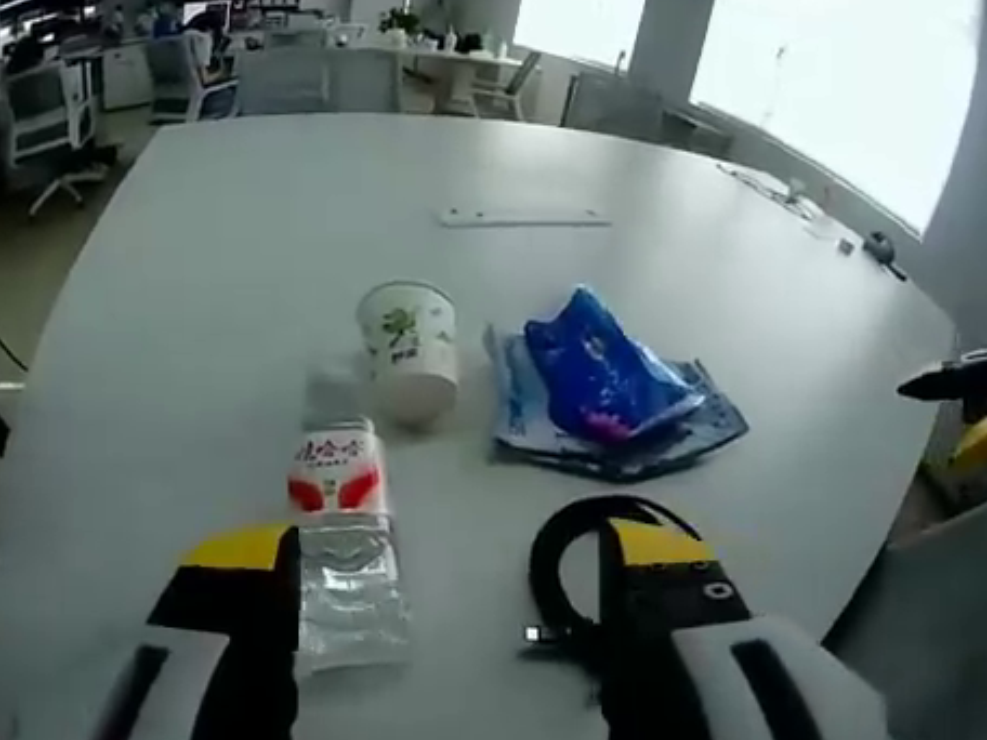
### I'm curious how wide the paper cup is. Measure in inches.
2.2 inches

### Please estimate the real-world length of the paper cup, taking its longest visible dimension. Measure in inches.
3.8 inches

